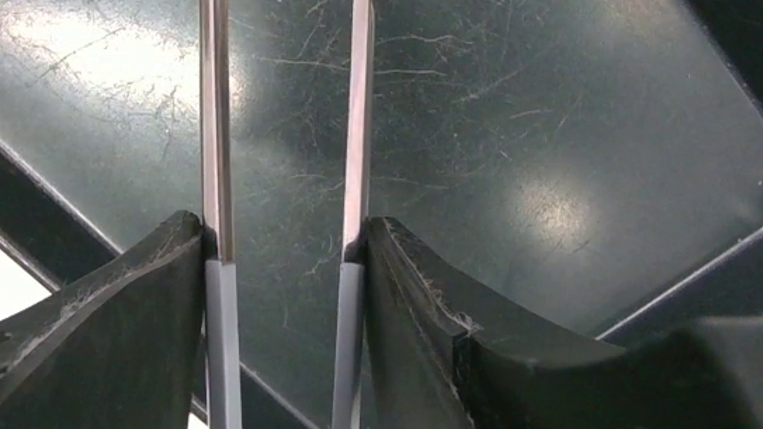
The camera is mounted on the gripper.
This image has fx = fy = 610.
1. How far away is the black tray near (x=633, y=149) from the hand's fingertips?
14.2 centimetres
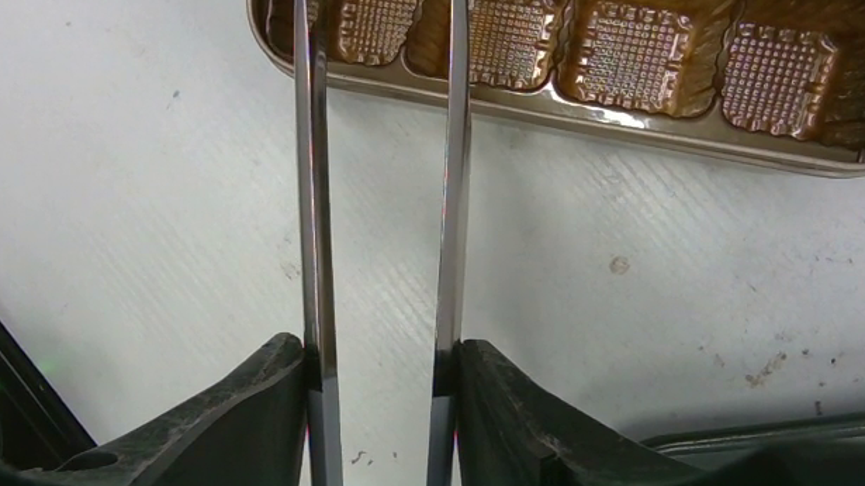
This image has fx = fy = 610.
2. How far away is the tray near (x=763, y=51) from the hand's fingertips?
15.1 centimetres
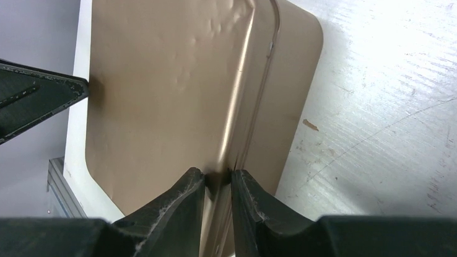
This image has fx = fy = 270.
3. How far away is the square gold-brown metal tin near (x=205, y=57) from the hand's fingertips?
6.2 centimetres
